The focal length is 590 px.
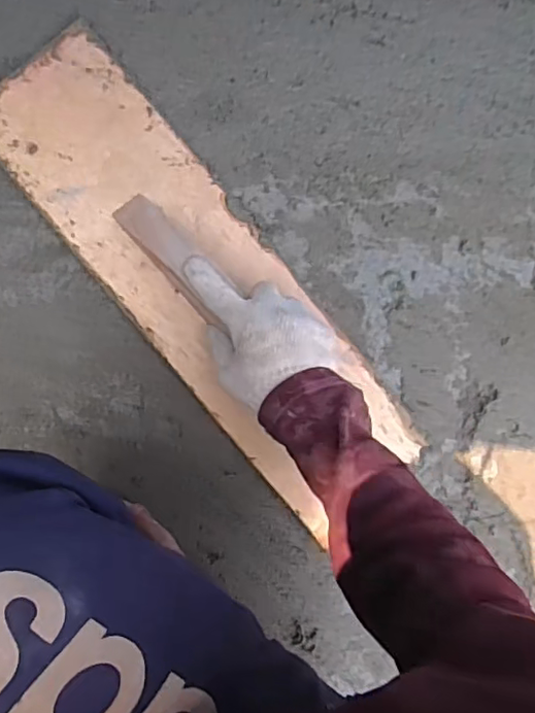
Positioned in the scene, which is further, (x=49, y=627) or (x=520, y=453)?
(x=520, y=453)

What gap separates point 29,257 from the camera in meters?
0.57

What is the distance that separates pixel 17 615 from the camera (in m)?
0.21

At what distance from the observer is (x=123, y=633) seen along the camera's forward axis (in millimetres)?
249

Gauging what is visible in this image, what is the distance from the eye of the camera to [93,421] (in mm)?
580

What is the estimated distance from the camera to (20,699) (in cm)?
20.7

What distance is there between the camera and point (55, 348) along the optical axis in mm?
576

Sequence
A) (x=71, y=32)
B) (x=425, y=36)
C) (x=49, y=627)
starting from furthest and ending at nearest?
(x=425, y=36) > (x=71, y=32) > (x=49, y=627)

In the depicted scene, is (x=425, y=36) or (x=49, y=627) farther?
(x=425, y=36)

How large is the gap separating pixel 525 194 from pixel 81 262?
0.46 meters

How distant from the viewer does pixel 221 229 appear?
0.60 m

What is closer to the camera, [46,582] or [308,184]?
[46,582]

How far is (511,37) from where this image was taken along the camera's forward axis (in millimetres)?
672

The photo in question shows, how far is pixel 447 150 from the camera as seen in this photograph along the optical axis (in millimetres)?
656

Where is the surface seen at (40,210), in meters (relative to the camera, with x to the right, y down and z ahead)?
(-0.232, -0.145, 0.568)

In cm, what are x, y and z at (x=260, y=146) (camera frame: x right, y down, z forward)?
(-1.7, -20.9, 62.1)

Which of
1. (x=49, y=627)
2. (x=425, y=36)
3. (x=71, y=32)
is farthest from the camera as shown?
(x=425, y=36)

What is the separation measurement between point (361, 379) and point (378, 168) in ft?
0.71

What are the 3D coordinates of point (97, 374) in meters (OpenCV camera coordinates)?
(-0.179, 0.020, 0.582)

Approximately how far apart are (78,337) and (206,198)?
18.9 cm

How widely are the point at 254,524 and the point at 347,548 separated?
0.668 feet

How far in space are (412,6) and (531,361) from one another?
1.232 feet

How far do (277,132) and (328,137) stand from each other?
2.02 inches
